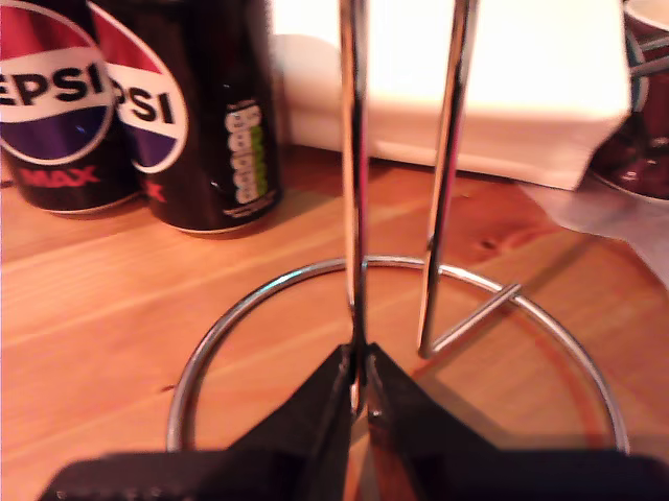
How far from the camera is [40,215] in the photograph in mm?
226

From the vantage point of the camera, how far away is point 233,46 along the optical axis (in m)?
0.17

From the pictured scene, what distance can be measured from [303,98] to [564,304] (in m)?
0.14

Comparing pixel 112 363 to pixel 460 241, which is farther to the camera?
pixel 460 241

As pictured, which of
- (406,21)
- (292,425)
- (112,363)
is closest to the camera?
(292,425)

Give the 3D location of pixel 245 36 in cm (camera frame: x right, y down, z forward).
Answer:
(-3.4, -7.8, 16.8)

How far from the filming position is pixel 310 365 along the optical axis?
16.2 cm

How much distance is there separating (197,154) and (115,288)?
0.206 ft

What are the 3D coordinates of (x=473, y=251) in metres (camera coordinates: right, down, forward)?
(0.059, -0.002, 0.213)

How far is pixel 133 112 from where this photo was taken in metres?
0.18

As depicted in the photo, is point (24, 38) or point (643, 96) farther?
point (643, 96)

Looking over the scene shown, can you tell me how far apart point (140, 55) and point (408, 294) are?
12.9 cm

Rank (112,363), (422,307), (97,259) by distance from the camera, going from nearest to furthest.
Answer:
1. (112,363)
2. (422,307)
3. (97,259)

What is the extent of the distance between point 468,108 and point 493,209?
5.8 centimetres

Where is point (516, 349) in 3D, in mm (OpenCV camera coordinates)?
(63, 33, 170)

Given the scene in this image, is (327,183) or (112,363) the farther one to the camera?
(327,183)

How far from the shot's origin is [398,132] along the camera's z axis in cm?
23.0

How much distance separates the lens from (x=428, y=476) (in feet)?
0.21

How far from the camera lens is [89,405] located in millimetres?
149

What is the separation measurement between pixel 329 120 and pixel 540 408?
157 mm

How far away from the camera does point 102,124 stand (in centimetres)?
19.9

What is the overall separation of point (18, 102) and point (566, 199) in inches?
9.86

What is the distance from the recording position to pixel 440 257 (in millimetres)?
205
